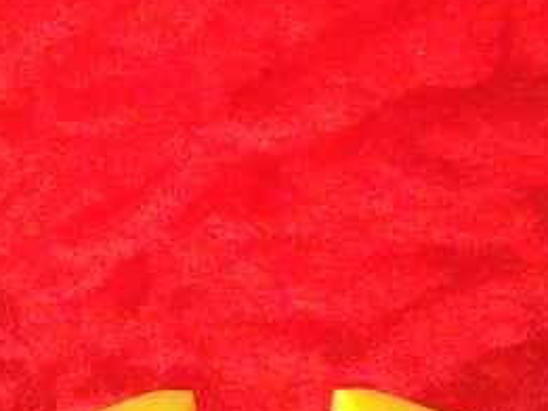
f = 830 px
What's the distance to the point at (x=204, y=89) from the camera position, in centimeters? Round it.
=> Roughly 21 centimeters
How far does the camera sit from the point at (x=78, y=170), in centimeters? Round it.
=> Roughly 22 centimeters
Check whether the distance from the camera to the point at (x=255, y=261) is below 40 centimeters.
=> Yes
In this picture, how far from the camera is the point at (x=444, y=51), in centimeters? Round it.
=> Roughly 18 centimeters
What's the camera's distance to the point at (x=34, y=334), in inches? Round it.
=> Roughly 9 inches
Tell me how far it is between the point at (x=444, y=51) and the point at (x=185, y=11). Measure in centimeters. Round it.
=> Roughly 7 centimeters
